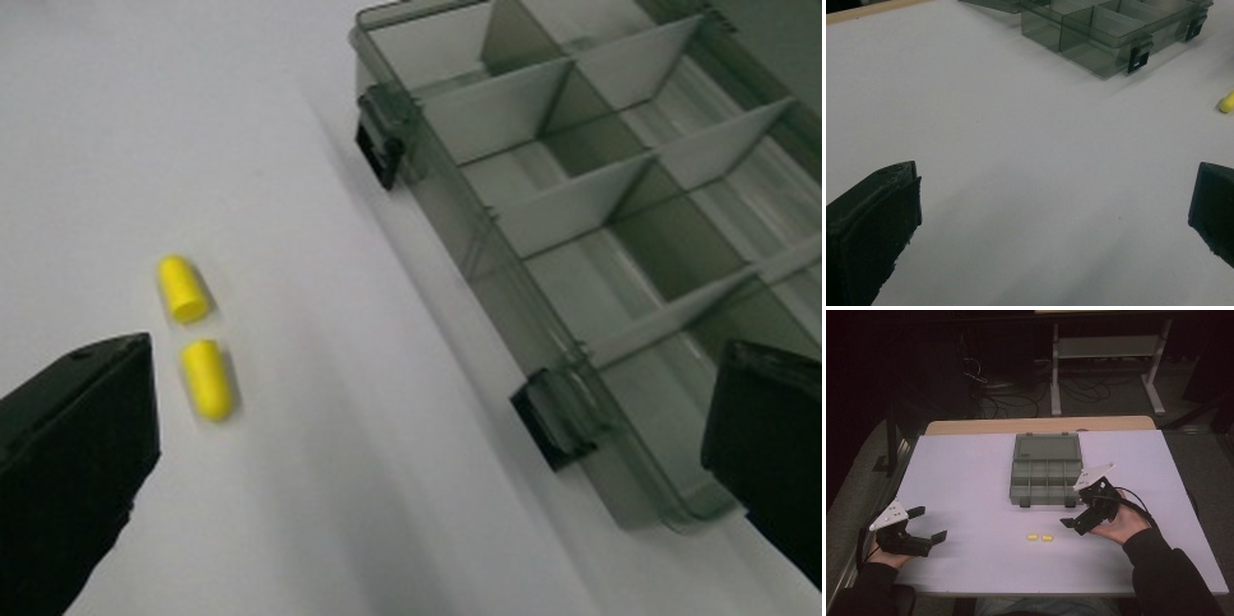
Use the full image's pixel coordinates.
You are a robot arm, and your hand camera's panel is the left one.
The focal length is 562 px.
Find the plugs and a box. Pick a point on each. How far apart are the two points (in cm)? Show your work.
Plugs: at (184, 286), depth ≈ 18.7 cm
Box: at (472, 277), depth ≈ 19.7 cm
Gap in the image plane ≈ 9.8 cm
Depth gap = 19.7 - 18.7 = 1.0 cm
Straight-line distance = √(gap in the image plane² + depth gap²) = √(9.8² + 1.0²) = 9.9 cm
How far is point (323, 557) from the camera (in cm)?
16.3
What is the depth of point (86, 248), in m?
0.207
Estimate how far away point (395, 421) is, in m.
0.182
